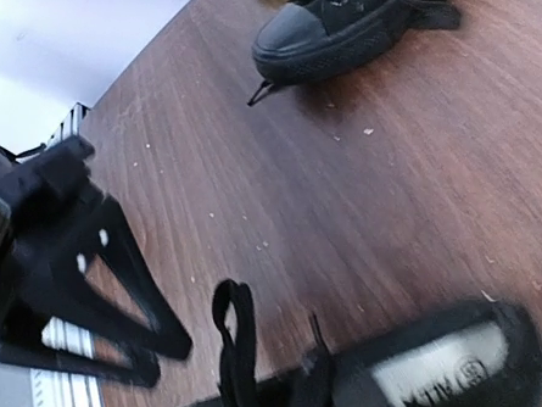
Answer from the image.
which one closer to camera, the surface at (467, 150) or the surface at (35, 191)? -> The surface at (35, 191)
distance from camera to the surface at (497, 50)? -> About 8.2 inches
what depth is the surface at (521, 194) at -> About 6.9 inches
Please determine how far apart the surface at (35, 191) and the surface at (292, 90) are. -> About 8.4 inches
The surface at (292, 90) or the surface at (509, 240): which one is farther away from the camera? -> The surface at (292, 90)
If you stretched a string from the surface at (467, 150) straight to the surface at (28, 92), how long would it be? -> About 23.9 inches
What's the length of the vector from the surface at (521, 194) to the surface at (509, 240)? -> About 0.9 inches
